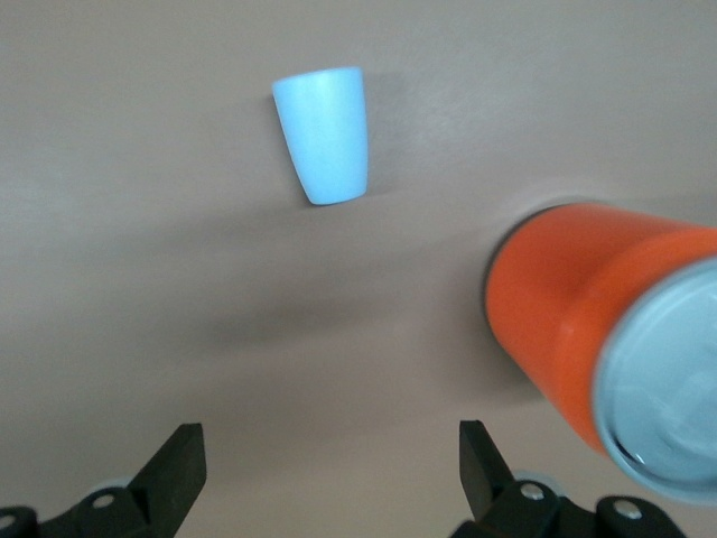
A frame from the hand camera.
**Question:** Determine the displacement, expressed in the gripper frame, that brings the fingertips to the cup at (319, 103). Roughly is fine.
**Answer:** Left by 2 cm, then up by 17 cm, then forward by 20 cm

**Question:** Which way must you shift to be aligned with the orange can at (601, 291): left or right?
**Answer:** Right

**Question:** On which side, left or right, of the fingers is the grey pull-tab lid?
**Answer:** Right

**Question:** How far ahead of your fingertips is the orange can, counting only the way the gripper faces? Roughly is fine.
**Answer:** 11 cm

